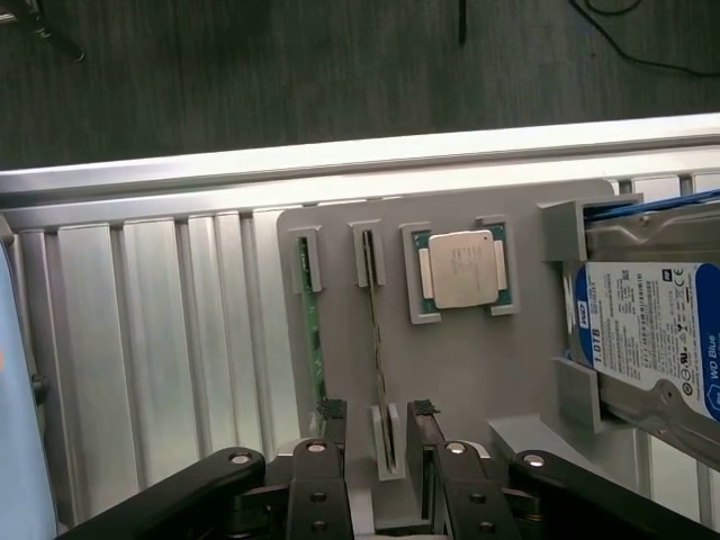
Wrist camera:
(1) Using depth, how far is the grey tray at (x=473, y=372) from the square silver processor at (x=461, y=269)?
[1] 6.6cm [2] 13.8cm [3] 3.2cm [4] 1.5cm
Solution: [1] 6.6cm
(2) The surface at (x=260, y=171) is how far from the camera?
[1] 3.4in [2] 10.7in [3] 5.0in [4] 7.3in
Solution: [2] 10.7in
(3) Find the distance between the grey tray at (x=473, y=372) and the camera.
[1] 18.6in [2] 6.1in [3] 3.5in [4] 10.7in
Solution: [4] 10.7in
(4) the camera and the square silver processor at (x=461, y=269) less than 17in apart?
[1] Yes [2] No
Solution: [1] Yes
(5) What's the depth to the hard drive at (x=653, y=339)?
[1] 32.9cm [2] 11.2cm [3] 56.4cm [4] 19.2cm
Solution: [4] 19.2cm
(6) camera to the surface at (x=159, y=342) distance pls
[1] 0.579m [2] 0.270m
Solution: [2] 0.270m
